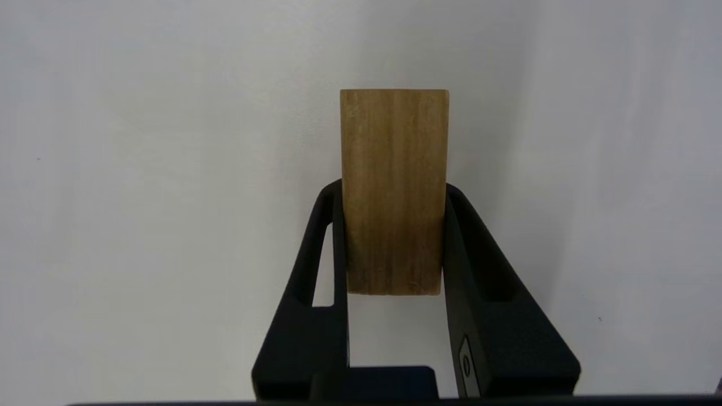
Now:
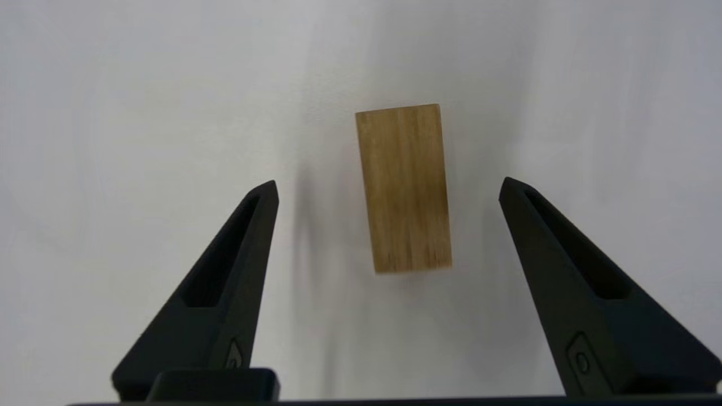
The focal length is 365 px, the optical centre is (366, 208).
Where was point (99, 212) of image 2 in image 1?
[33, 193]
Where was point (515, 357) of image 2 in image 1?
hidden
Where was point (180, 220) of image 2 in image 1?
[125, 203]
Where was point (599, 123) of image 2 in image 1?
[582, 104]
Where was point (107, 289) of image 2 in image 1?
[46, 278]
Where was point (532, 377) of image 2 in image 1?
hidden
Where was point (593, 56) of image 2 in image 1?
[578, 30]
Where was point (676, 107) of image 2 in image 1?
[664, 89]
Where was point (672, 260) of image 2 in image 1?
[652, 253]
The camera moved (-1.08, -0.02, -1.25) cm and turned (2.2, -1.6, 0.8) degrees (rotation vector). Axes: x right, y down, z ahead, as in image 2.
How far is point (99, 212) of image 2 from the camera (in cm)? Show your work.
Match in image 1: (33, 193)
Lens distortion: small
Corrected for the turn = (33, 193) rotated by (-2.2, 1.6, -0.8) degrees = (51, 212)
Parallax in x = 51 − 99 = -48 px
Pixels from centre = 51 − 366 = -315 px
Depth = (focal length × move right − pixels from centre × move ahead) ÷ parallax = (365 × (-1.08) − (-315) × (-1.25)) ÷ (-48) = (-394.2 − 393.75) ÷ (-48) = -787.95 ÷ (-48) = 16.4 cm
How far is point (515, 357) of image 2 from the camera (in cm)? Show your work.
Match in image 1: hidden, so can't triangulate
Estimated depth ≈ 17.2 cm
